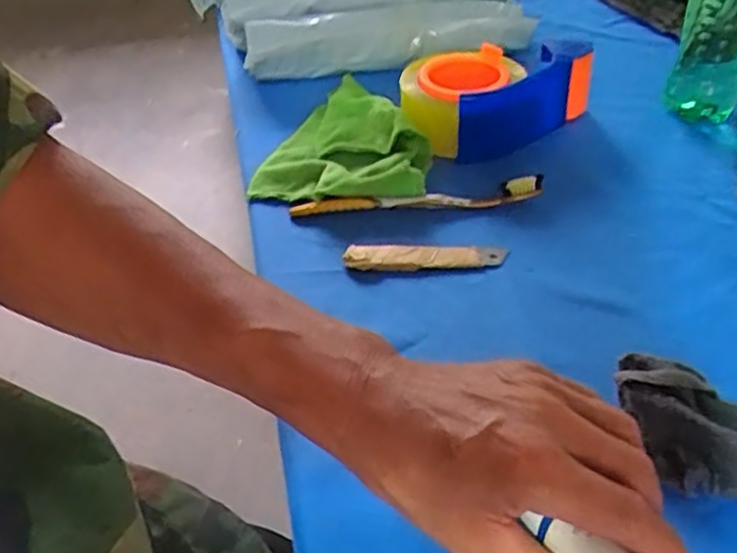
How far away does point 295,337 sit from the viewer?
0.314 meters

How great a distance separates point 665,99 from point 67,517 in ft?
1.836

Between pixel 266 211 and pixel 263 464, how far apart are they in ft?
2.317

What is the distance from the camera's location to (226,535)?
454 mm

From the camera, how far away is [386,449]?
0.287 metres

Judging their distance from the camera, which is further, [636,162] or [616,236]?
[636,162]

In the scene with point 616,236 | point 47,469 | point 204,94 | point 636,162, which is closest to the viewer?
point 47,469

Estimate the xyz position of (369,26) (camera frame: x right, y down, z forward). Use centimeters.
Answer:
(0.2, -23.3, 65.6)

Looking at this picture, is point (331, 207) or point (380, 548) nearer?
point (380, 548)

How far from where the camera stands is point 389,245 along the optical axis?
47.5 cm

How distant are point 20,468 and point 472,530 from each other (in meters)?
0.275

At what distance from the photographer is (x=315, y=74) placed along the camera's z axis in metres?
0.664

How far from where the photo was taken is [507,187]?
0.505 m

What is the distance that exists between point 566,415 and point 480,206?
0.252 m

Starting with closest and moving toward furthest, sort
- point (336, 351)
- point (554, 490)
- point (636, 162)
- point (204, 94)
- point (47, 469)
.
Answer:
point (554, 490) → point (336, 351) → point (47, 469) → point (636, 162) → point (204, 94)

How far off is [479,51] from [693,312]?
304 mm

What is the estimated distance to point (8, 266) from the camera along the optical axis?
13.09 inches

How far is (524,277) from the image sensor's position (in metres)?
0.452

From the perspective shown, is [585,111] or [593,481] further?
[585,111]

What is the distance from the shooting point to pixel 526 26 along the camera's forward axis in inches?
25.12

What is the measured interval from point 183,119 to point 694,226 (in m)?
1.702

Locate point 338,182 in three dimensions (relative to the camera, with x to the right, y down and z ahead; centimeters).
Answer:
(-2.1, -6.8, 51.1)

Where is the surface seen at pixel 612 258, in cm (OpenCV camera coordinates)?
(16.8, -1.3, 46.3)
